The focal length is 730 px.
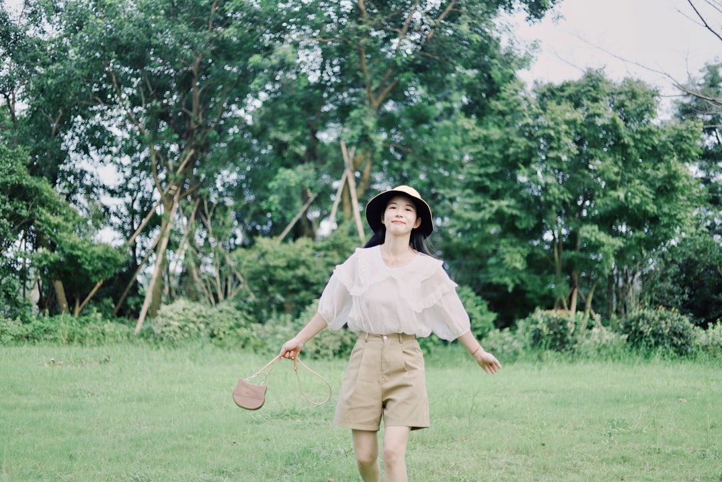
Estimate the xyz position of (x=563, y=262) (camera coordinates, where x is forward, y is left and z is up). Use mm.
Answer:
(11292, -3125, -338)

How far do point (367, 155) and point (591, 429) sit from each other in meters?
8.17

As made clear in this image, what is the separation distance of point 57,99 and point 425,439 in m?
9.21

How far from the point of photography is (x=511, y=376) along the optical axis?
843 cm

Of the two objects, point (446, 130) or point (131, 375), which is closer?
point (131, 375)

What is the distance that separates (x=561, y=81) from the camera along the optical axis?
11323 millimetres

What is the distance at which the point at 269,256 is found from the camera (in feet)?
37.1

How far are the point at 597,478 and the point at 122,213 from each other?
10500 mm

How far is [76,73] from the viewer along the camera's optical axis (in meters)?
11.6

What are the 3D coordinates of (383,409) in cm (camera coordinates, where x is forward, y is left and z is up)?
(340, -10, -78)

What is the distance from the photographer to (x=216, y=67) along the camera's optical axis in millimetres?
12615

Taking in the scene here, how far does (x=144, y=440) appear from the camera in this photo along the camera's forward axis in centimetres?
526

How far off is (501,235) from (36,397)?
278 inches

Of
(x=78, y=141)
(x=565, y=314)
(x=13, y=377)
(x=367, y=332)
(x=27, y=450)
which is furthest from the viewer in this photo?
(x=78, y=141)

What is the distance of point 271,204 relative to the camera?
1322cm

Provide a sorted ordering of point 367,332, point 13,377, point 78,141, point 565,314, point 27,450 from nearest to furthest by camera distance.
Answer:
1. point 367,332
2. point 27,450
3. point 13,377
4. point 565,314
5. point 78,141

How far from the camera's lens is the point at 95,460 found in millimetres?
4702

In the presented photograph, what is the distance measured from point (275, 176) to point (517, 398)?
24.3ft

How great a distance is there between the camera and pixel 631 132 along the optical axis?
1071 centimetres

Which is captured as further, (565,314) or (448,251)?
(448,251)

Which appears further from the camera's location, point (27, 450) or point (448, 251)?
point (448, 251)

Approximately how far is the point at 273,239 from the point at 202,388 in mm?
4685

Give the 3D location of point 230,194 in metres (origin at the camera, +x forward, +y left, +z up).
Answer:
(13.44, 2.40, 0.86)
